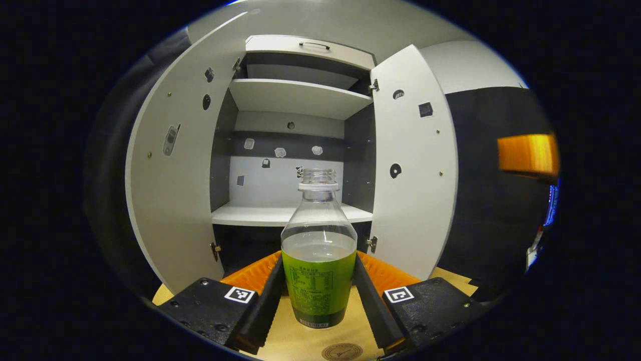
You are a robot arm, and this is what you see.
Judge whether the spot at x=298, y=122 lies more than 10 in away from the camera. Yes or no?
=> yes
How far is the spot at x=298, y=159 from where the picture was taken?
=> 25.4 in
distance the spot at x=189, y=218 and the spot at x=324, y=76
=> 27.6 in
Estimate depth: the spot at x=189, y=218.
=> 8.4 in
